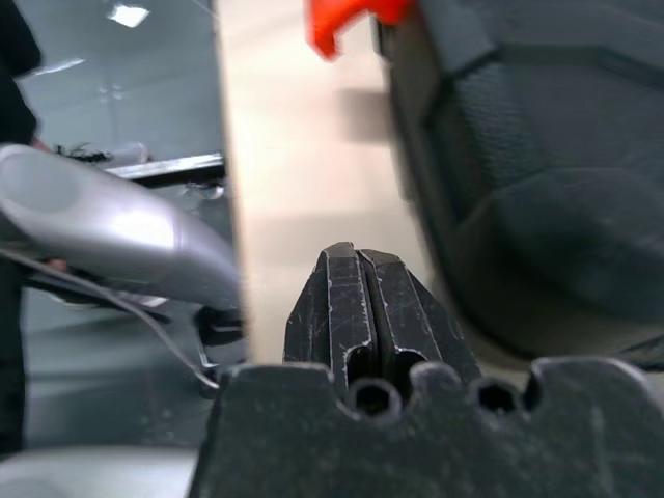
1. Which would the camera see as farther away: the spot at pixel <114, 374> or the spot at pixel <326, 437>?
the spot at pixel <114, 374>
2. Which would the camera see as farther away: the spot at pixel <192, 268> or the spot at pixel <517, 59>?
the spot at pixel <192, 268>
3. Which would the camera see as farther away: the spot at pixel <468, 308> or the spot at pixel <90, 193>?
the spot at pixel <90, 193>
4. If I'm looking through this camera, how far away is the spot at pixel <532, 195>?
approx. 0.100 m
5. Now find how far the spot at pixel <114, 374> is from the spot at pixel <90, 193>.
approx. 0.666 m
